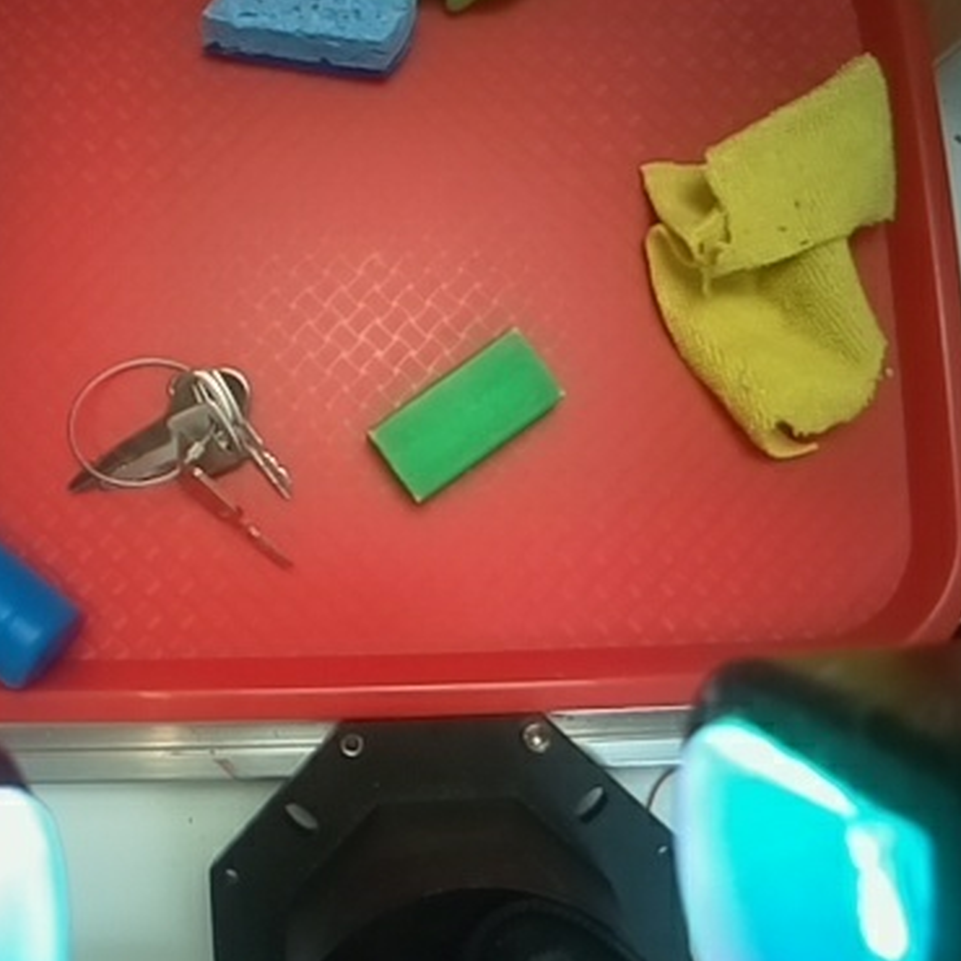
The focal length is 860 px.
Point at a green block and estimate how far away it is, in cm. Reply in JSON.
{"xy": [466, 411], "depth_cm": 27.8}
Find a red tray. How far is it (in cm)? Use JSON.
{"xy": [35, 190], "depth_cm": 29.7}
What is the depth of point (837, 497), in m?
0.294
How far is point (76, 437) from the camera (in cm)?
29.1
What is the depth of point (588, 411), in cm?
29.4
